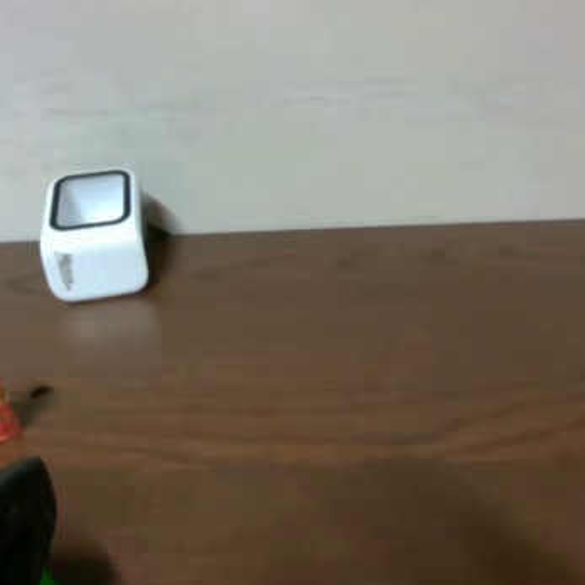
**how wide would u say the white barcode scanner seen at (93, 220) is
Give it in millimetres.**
87

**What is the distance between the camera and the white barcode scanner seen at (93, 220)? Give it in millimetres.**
498

